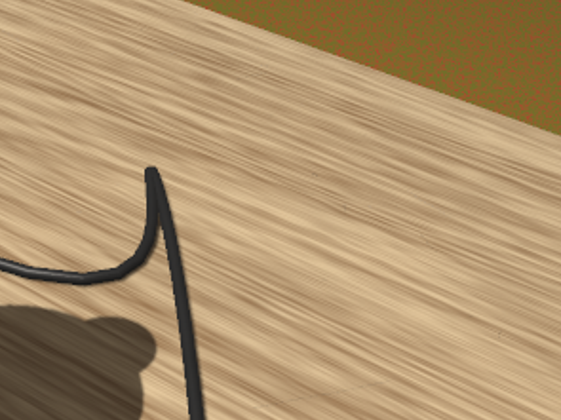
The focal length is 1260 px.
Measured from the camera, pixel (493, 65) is 203.2 cm away.
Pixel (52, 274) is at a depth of 48.4 cm.
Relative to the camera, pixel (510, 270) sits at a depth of 52.3 cm.
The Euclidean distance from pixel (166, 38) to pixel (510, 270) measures 23.6 cm.
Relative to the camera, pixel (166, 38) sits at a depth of 66.1 cm.
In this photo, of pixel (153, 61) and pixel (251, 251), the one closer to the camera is pixel (251, 251).
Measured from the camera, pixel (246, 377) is 45.4 cm away.
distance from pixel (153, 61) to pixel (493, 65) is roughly 145.6 cm
